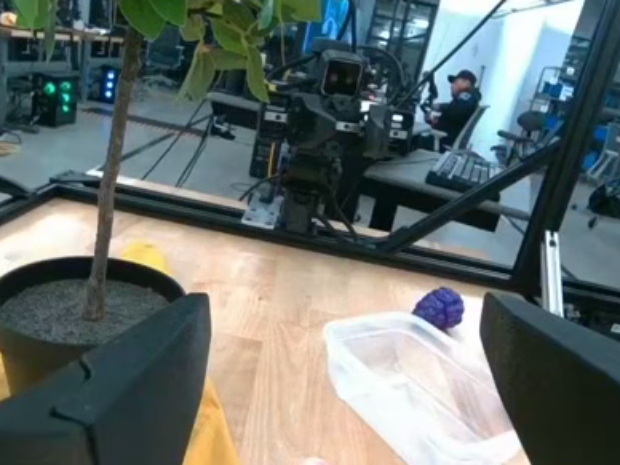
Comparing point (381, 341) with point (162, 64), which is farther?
point (162, 64)

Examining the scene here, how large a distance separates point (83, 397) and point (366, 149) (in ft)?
1.801

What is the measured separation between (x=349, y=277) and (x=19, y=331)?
46.9 centimetres

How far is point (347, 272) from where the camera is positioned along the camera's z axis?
2.344ft

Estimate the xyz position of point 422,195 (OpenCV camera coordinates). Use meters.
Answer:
(0.236, -0.077, 1.090)

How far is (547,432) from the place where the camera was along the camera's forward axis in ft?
0.274

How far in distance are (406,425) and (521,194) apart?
29.63 inches

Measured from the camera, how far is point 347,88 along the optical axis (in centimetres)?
61.5

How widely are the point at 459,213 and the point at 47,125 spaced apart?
386.3cm

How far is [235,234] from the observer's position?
0.765 m

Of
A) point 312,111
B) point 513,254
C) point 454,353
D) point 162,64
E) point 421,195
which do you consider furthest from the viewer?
point 162,64

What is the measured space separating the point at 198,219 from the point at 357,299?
10.84 inches

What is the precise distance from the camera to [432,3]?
421.8 centimetres

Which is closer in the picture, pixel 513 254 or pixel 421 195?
pixel 513 254

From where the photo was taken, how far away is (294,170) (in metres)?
0.760

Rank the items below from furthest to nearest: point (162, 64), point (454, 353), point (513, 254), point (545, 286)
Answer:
1. point (162, 64)
2. point (513, 254)
3. point (545, 286)
4. point (454, 353)

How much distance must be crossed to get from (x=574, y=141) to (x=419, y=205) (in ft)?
1.375

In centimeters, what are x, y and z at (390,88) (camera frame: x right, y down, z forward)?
(10.8, -19.4, 69.8)

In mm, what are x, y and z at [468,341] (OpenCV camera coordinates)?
(182, 125, 596)

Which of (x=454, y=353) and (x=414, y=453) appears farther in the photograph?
(x=454, y=353)

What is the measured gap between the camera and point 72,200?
746 millimetres

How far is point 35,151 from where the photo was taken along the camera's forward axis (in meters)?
3.243

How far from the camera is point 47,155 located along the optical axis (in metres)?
3.180
